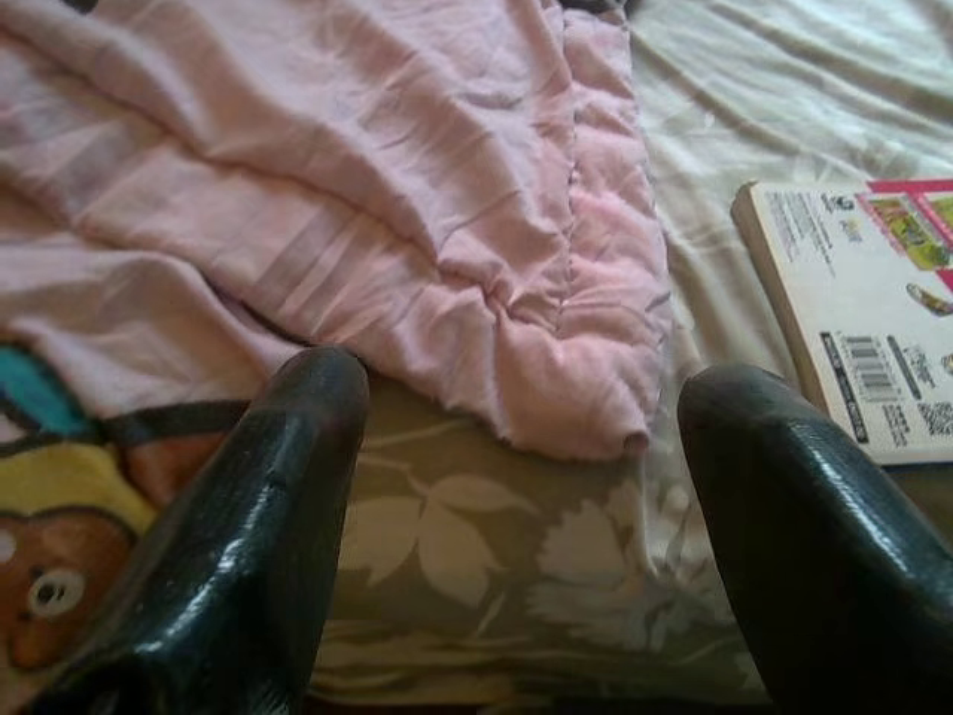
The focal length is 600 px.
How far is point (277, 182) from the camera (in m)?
0.222
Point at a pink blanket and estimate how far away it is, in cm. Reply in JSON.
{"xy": [408, 179], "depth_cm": 24.1}
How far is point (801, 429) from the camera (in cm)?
7.0
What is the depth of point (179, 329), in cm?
18.8
